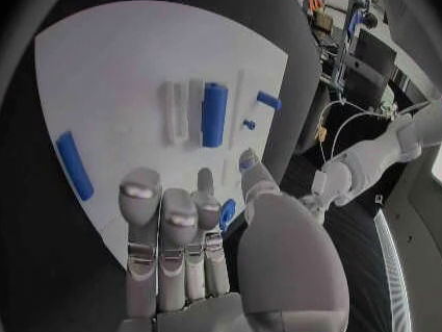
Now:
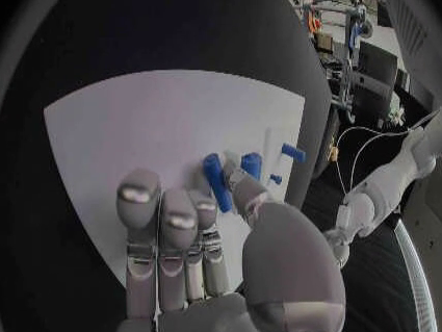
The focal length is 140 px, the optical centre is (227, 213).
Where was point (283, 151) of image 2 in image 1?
[259, 98]
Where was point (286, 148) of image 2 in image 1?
[263, 96]
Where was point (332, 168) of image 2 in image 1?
[318, 148]
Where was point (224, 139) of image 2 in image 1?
[192, 68]
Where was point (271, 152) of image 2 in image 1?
[245, 95]
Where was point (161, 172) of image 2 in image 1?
[126, 89]
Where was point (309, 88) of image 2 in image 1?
[295, 49]
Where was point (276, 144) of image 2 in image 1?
[250, 88]
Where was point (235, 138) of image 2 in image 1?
[205, 70]
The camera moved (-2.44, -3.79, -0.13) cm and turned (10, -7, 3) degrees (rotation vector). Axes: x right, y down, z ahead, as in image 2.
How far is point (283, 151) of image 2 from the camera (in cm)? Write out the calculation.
In image 1: (259, 98)
Lens distortion: too large to triangulate
Depth ≈ 24.2 cm
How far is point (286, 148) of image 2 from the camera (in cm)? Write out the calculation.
In image 1: (263, 96)
Lens distortion: too large to triangulate
Depth ≈ 23.4 cm
